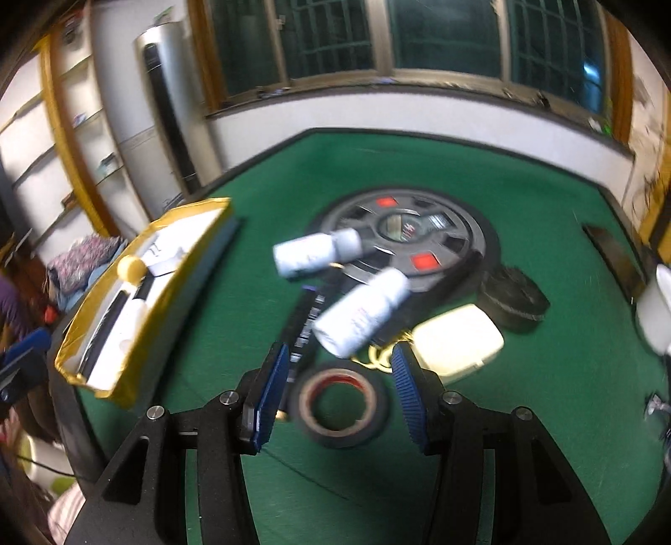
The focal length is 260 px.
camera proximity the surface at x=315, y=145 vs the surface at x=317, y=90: The surface at x=315, y=145
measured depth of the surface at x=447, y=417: 7.0 cm
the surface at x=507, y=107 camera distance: 73.7 cm
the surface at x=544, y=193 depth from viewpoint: 31.2 cm
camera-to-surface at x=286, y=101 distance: 119.5 cm
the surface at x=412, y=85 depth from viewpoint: 88.2 cm
